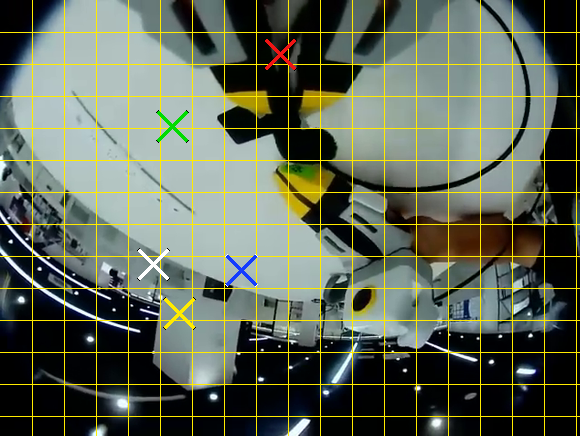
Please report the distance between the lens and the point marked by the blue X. About 61.5 centimetres.
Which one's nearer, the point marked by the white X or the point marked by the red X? The point marked by the red X.
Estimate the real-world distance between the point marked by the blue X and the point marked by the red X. About 63.3 centimetres.
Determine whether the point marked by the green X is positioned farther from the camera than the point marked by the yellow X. Nope.
